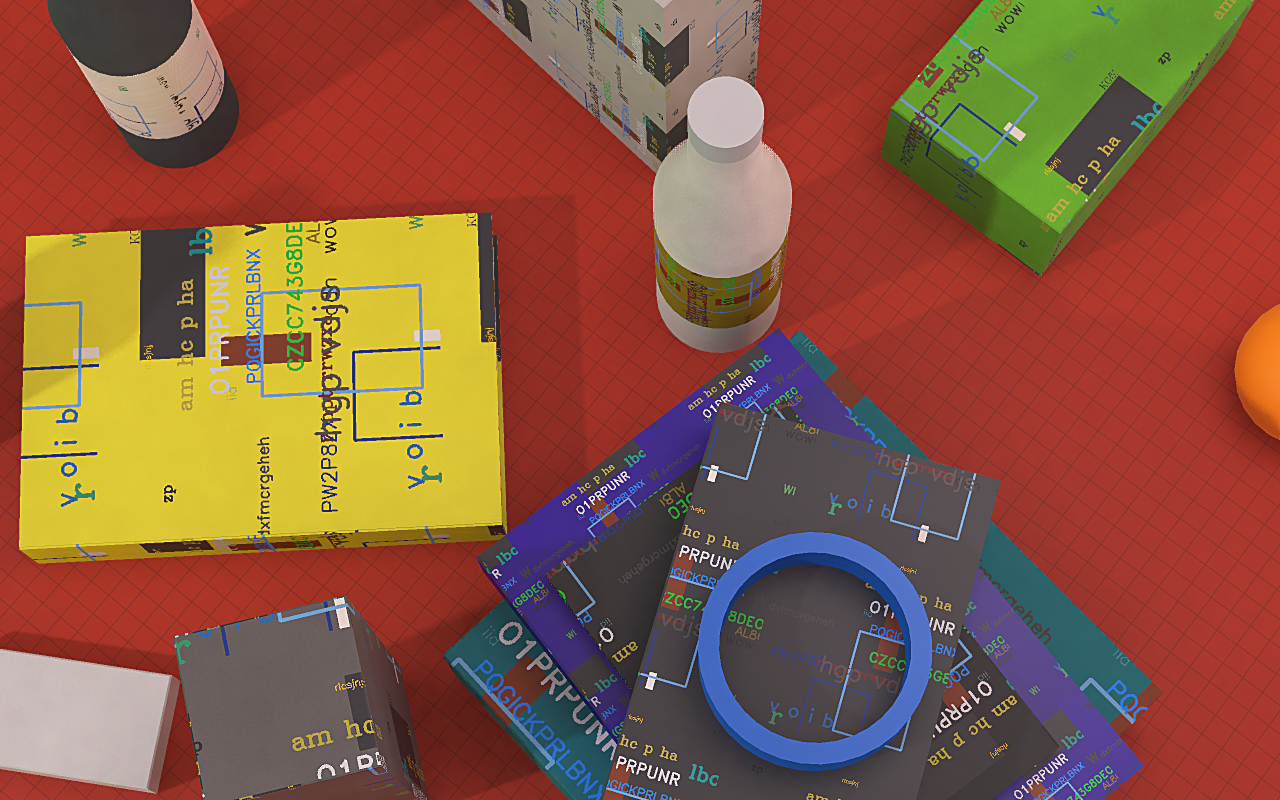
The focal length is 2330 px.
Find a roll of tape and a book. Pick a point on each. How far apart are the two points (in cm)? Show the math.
Roll of tape: at (847, 561), depth ≈ 93.6 cm
Book: at (262, 389), depth ≈ 109.2 cm
Gap in the image plane ≈ 26.9 cm
Depth gap = 109.2 - 93.6 = 15.6 cm
Total distance = sqrt(gap in the image plane^2 + depth gap^2) = sqrt(26.9^2 + 15.6^2) = 31.1 cm
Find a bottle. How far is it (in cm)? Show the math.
Location: (721, 222)
Edge pixels: (653, 215), (789, 215)
Apparent size = 789 - 653 = 136 px
Physical size ≈ 5.8 cm
Depth = focal length * physical size / apparent size = 2330 * 5.8 / 136 = 99.4 cm
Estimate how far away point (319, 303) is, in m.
1.102
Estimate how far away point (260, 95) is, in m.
1.167
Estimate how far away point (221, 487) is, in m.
1.079
